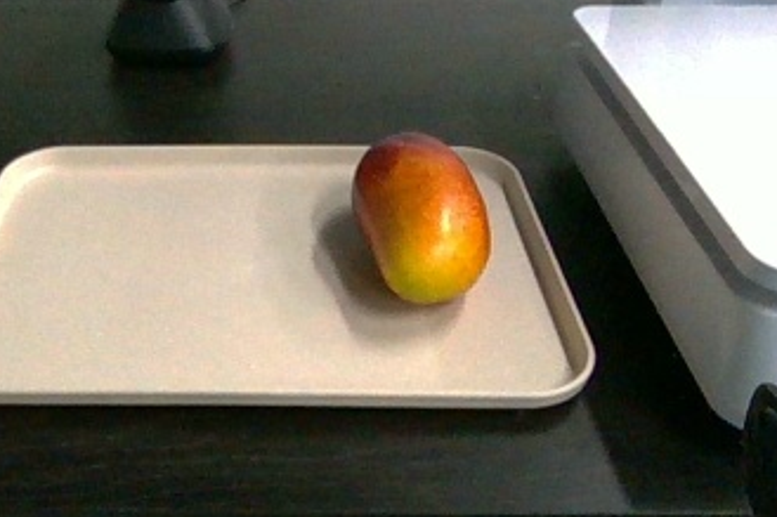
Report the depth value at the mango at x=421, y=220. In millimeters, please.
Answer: 441 mm.
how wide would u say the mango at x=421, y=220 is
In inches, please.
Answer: 2.3 in.
